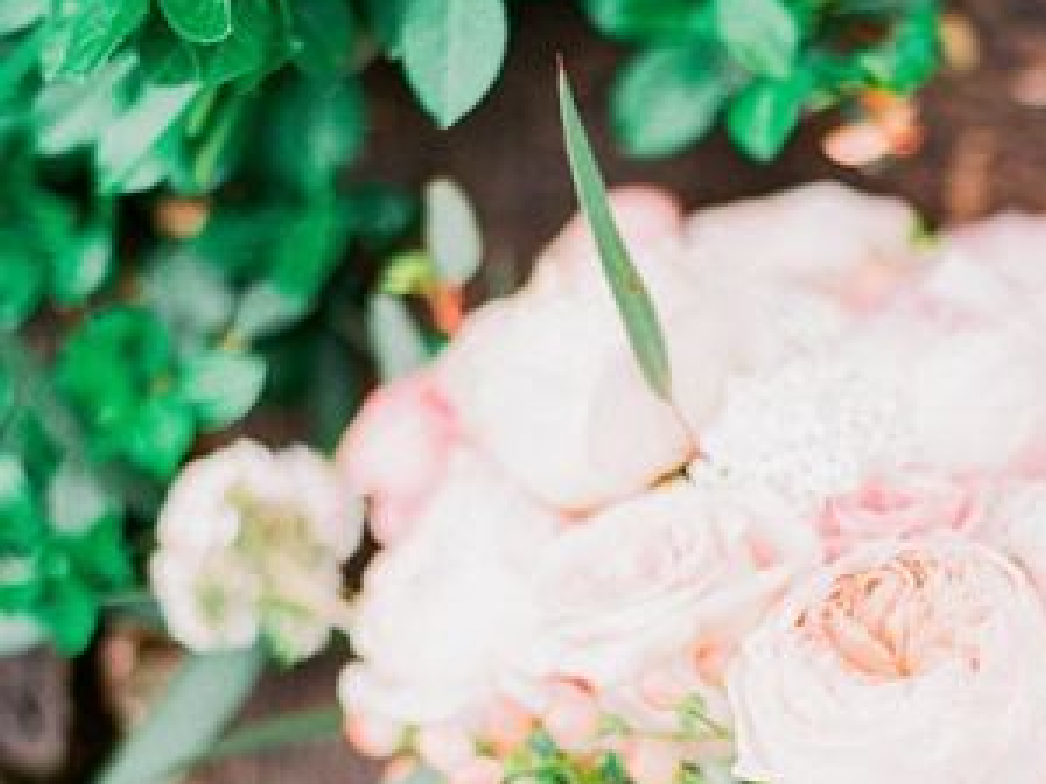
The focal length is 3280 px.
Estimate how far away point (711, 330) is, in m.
0.778
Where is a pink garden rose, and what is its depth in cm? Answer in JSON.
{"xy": [911, 701], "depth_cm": 70.5}
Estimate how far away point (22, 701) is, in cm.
95.6
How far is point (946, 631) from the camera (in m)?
0.715
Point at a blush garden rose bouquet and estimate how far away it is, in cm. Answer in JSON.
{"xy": [904, 684], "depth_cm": 70.5}
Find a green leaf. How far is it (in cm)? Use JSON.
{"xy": [613, 250], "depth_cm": 71.1}
